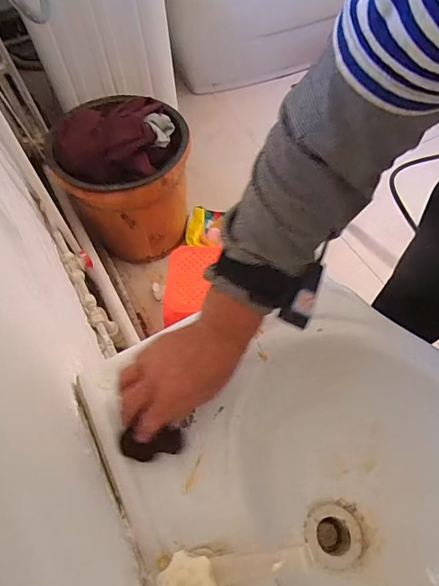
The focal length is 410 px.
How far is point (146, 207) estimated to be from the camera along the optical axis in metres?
1.154

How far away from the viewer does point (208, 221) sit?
57.22 inches

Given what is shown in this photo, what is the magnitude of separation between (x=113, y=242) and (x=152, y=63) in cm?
75.8

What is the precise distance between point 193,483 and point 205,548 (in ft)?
0.192

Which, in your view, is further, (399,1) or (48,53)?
(48,53)

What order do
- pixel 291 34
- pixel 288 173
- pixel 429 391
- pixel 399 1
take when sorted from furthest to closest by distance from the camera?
pixel 291 34 → pixel 429 391 → pixel 288 173 → pixel 399 1

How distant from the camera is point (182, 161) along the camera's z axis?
116.7cm

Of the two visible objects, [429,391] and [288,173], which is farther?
[429,391]

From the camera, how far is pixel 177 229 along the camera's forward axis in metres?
1.385

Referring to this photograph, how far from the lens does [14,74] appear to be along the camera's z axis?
3.897ft

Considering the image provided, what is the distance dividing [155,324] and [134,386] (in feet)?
2.860

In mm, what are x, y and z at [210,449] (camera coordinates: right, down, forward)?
(-9, 168, 445)

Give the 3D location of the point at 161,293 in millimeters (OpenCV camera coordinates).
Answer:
(-190, 1, 1354)

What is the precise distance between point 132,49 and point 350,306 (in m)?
1.365

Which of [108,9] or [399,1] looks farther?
[108,9]

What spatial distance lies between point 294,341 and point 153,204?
77.3 cm

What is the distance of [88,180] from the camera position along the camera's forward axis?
1153 millimetres

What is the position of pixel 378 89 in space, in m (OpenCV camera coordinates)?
(0.097, -0.124, 0.252)

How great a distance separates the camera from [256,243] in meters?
0.361

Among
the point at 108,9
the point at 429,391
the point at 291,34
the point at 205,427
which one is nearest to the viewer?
the point at 205,427

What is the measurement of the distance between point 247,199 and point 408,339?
0.292m

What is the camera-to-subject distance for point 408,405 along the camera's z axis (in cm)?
52.5

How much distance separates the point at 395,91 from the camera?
25.0cm
